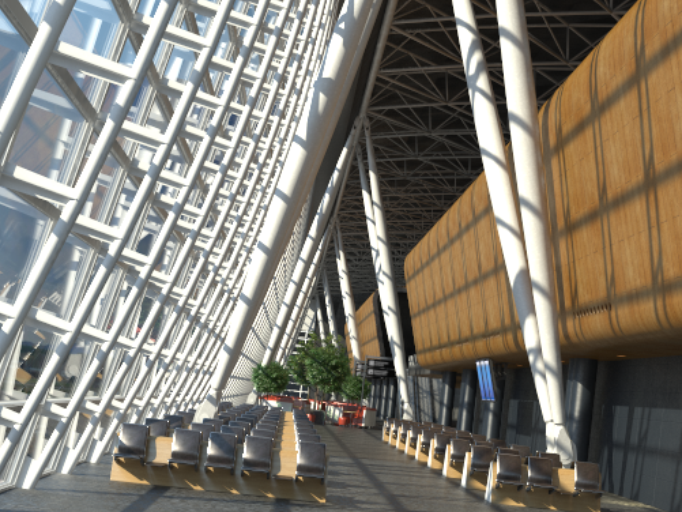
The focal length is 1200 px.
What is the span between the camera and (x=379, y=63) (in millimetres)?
48354

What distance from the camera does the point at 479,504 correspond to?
20.4m

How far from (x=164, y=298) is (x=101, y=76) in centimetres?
816

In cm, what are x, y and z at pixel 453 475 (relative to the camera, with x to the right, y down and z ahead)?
(255, 494, 2695)

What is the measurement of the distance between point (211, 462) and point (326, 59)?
397 inches

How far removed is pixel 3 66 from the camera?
954cm

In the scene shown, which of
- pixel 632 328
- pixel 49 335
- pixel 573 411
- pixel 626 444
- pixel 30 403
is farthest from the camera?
pixel 573 411

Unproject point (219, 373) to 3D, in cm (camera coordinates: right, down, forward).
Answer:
(-258, 250, 2545)

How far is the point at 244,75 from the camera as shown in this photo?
60.9 ft

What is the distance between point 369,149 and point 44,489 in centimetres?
4296

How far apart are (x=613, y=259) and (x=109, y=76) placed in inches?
522

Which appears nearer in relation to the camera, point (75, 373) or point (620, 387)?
point (75, 373)

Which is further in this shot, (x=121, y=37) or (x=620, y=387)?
(x=620, y=387)

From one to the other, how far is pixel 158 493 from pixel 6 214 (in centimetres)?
655

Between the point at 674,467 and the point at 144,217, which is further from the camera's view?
the point at 674,467

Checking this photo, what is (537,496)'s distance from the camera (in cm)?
2108

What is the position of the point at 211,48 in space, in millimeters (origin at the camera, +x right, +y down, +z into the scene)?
(-1385, -2187, 13034)

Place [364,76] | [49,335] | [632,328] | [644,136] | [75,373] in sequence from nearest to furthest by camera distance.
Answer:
[49,335]
[75,373]
[644,136]
[632,328]
[364,76]

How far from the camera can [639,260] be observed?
66.1ft

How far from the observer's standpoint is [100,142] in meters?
10.2

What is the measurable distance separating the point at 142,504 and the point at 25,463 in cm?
172

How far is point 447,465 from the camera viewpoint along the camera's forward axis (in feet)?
88.7

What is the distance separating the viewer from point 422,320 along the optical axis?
50.6 m
